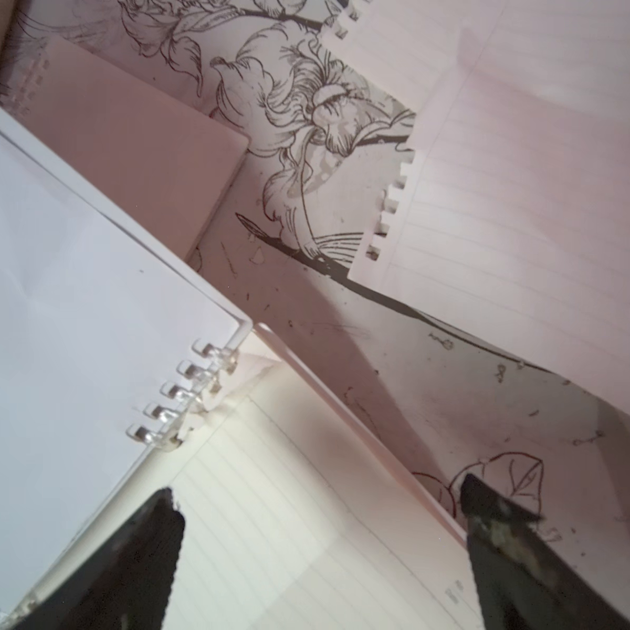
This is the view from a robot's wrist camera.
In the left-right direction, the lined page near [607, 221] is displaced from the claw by 0.10 meters right.
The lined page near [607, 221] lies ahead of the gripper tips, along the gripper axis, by 0.06 meters.
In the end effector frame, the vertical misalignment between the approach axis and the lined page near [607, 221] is 0.06 meters up.
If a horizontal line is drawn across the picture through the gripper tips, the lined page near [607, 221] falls above it.
